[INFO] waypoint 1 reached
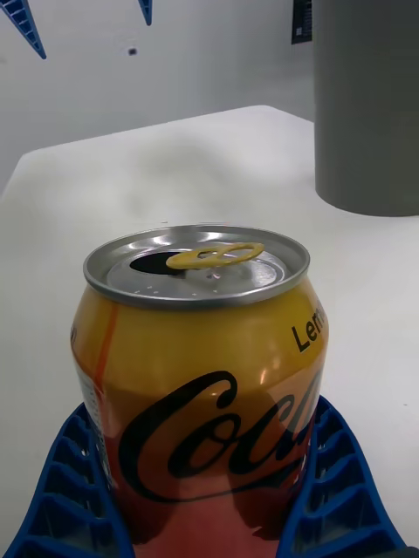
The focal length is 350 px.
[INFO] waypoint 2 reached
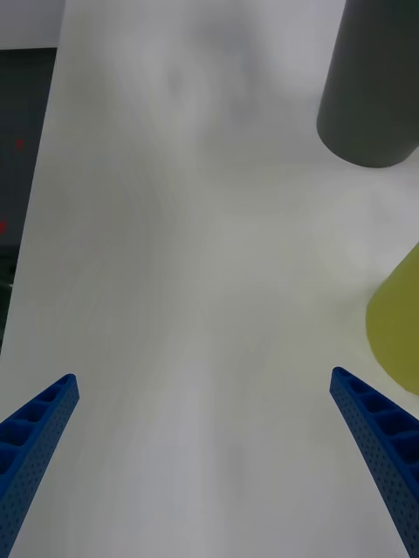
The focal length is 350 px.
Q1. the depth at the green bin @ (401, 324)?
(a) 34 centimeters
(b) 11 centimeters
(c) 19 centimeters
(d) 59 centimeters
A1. (a) 34 centimeters

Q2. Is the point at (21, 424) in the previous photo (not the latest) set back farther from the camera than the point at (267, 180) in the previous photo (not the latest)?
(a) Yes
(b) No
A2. (b) No

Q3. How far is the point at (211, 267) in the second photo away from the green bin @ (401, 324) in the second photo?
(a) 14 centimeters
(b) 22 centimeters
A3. (b) 22 centimeters

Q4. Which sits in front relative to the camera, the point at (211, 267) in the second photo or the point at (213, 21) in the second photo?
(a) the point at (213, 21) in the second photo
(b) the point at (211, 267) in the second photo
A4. (b) the point at (211, 267) in the second photo

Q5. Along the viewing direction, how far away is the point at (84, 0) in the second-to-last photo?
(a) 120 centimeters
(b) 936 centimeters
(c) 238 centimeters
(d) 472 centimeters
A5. (a) 120 centimeters

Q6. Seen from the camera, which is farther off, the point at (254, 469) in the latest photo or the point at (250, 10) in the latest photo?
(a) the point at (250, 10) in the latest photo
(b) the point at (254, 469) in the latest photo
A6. (a) the point at (250, 10) in the latest photo

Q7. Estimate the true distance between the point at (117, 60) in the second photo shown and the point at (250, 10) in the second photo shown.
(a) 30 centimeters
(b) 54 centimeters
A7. (a) 30 centimeters

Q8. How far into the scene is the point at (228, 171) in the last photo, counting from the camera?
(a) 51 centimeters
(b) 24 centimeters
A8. (a) 51 centimeters

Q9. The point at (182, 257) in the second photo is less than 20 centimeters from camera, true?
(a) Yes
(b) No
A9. (b) No

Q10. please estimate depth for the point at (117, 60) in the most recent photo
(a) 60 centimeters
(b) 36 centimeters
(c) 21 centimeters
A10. (a) 60 centimeters

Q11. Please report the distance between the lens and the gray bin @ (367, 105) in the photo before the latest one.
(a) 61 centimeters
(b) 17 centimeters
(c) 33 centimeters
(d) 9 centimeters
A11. (c) 33 centimeters

